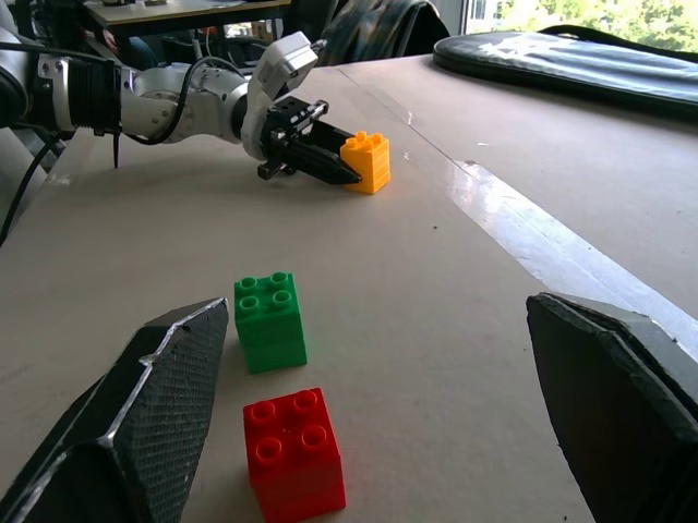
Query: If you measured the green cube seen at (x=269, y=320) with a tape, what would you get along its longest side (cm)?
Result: Roughly 4.8 cm.
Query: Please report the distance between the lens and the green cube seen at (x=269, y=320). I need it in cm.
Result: Roughly 20.3 cm.
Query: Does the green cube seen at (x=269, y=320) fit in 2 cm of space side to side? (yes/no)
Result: No.
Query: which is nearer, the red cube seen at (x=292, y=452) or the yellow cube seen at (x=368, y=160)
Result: The red cube.
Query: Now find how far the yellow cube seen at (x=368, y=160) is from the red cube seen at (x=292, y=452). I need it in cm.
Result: Roughly 25.4 cm.
